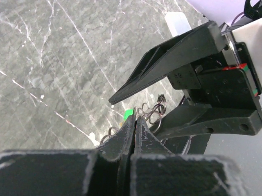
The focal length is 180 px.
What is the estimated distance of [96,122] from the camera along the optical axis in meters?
0.381

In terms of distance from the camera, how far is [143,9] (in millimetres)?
549

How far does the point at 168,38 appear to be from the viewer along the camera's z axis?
0.543 meters

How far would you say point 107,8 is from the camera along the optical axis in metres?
0.503

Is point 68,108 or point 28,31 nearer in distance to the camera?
point 68,108

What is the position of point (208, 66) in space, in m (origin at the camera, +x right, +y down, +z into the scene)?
(0.076, -0.031, 0.167)

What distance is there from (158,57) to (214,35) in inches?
2.85

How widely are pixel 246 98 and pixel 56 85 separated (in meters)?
0.349

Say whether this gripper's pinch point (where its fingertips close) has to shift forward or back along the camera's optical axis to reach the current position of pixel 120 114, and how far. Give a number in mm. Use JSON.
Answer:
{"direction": "forward", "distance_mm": 255}

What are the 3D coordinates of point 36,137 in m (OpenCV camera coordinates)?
(-0.173, 0.073, 0.337)

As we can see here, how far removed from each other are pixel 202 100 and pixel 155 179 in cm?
19.2

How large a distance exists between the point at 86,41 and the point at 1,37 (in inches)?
6.66

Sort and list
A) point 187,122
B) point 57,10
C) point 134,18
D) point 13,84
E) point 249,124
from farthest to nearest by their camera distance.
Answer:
point 134,18 → point 57,10 → point 13,84 → point 187,122 → point 249,124

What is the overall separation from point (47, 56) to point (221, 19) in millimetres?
641

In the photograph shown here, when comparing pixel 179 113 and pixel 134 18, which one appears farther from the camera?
pixel 134 18

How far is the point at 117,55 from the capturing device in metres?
0.457

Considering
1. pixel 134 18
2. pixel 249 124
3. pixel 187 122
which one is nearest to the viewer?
pixel 249 124

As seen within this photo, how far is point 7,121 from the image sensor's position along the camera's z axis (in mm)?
331

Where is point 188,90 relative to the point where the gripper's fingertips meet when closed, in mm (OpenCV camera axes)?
(64, -28, 60)

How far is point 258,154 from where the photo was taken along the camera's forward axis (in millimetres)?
494

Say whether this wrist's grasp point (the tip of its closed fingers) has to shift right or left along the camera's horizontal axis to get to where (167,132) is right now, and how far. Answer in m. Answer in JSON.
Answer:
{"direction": "right", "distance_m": 0.032}

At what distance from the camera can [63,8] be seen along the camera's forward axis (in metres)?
0.455

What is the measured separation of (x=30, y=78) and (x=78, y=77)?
0.093m

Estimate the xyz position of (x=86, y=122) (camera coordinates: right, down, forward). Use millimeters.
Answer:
(-91, 50, 375)

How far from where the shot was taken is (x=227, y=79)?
14.8 centimetres

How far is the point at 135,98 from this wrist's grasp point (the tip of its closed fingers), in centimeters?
28.1

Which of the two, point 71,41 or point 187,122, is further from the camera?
point 71,41
